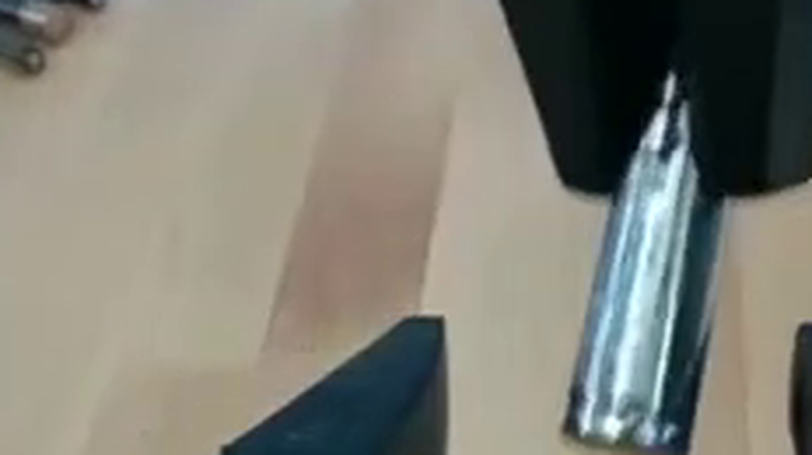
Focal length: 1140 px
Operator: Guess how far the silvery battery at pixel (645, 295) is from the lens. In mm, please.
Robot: 91 mm
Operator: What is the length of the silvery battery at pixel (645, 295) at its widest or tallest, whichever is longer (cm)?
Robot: 2.8 cm
